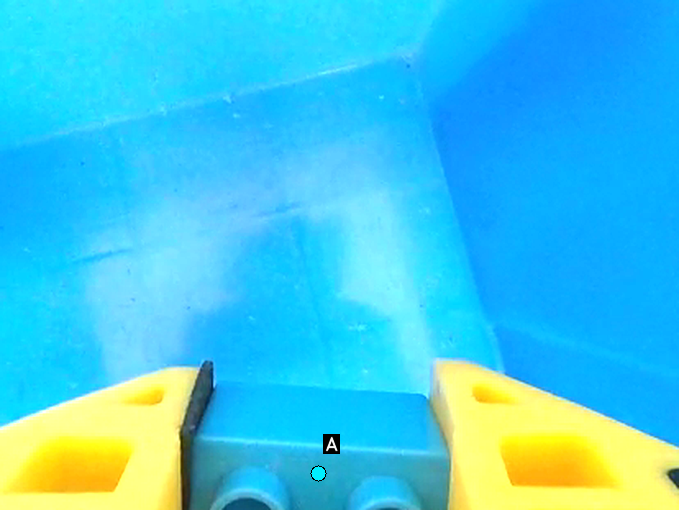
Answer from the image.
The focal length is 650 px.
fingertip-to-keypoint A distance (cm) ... 1.9
